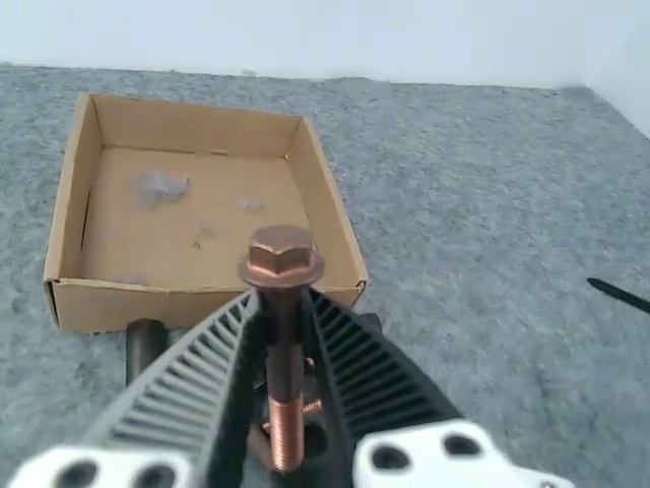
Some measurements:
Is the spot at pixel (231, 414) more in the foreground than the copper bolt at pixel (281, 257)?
yep
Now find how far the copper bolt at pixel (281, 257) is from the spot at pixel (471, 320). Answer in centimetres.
18.5
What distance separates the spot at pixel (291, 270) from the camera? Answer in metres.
0.110
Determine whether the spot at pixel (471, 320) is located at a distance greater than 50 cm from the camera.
nope
